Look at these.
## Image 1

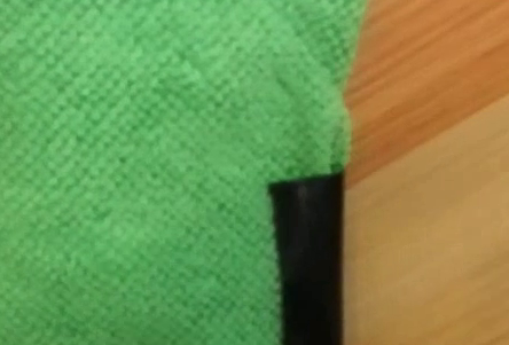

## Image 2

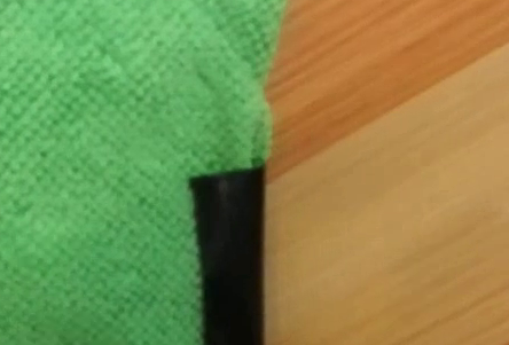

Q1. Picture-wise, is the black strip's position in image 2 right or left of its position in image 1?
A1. left

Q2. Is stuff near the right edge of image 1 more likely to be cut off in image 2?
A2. no

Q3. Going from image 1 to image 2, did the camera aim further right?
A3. yes

